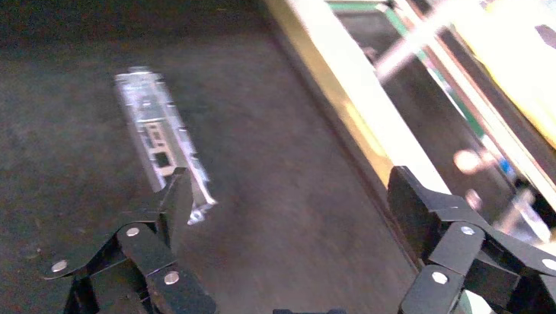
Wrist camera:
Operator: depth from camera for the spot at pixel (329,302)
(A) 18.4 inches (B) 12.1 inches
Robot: B
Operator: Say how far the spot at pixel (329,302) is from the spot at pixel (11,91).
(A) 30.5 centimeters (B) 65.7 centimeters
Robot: A
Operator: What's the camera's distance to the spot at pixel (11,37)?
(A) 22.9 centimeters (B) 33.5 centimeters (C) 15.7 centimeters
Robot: A
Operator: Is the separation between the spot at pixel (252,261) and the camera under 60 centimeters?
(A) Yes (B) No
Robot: A
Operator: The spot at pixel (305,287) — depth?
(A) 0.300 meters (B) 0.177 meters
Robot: A
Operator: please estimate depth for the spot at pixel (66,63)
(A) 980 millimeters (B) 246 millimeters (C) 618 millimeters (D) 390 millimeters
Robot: B
